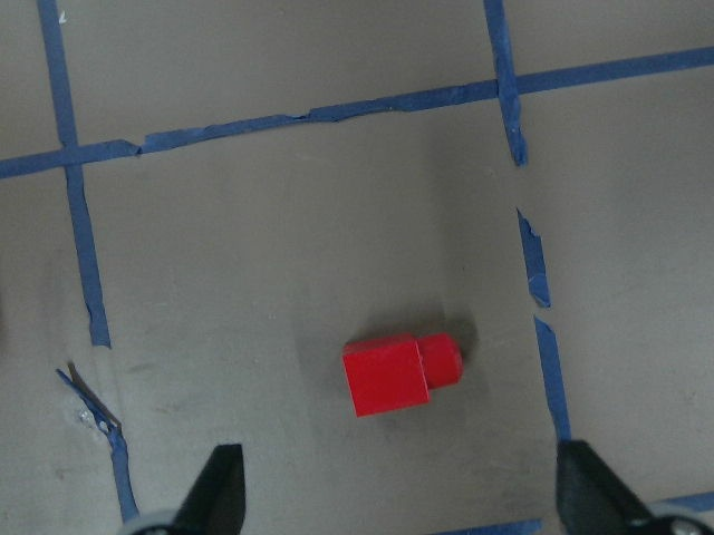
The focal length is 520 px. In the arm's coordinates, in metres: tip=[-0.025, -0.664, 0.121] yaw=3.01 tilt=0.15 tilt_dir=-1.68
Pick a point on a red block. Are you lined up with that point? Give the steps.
Red block: pixel (393, 372)
Spot straight below the gripper: (387, 398)
Offset right in the picture: about 0.003 m
Offset up in the picture: about 0.013 m
Picture right, in the arm's axes = (cos(yaw), sin(yaw)) = (cos(3.01), sin(3.01)) = (-0.991, 0.131)
Picture up, in the arm's axes = (-sin(yaw), cos(yaw)) = (-0.131, -0.991)
Move = offset right * picture right + offset up * picture up = 0.003 * (-0.991, 0.131) + 0.013 * (-0.131, -0.991) = (-0.005, -0.012) m
Goal = tip + move = (-0.025, -0.664) + (-0.005, -0.012) = (-0.030, -0.676) m
Distance to move = sqrt((-0.005)^2 + (-0.012)^2) = 0.013 m
Lined up (within 0.02 m)? 0.013 < 0.02, so yes
